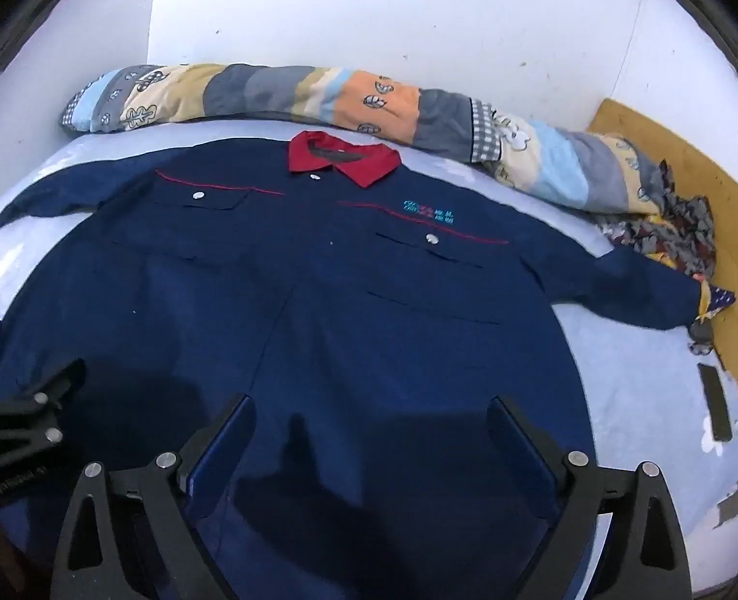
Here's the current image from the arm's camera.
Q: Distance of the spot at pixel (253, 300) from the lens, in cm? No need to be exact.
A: 20 cm
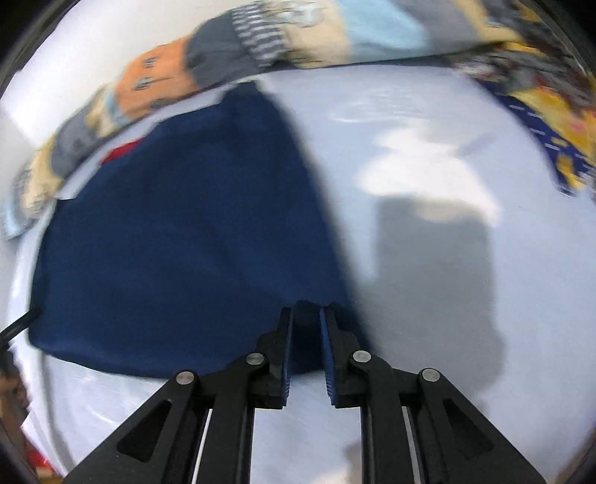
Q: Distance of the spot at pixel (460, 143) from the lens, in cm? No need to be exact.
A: 16 cm
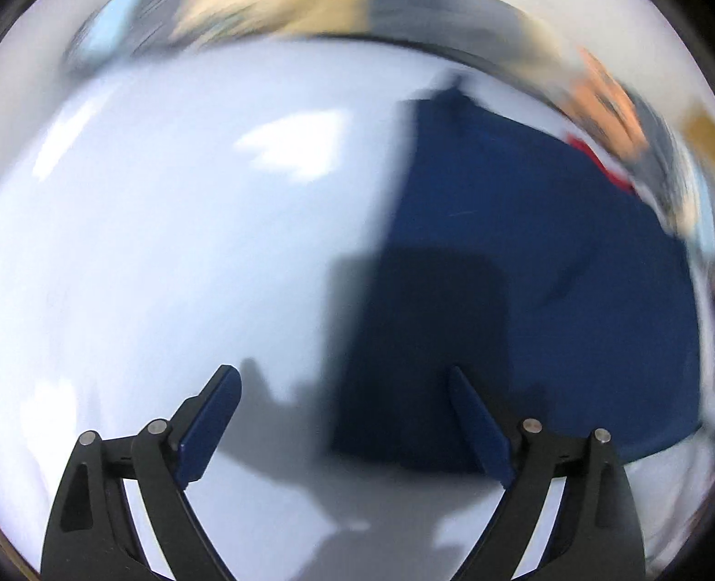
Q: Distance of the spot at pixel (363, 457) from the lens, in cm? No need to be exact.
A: 11 cm
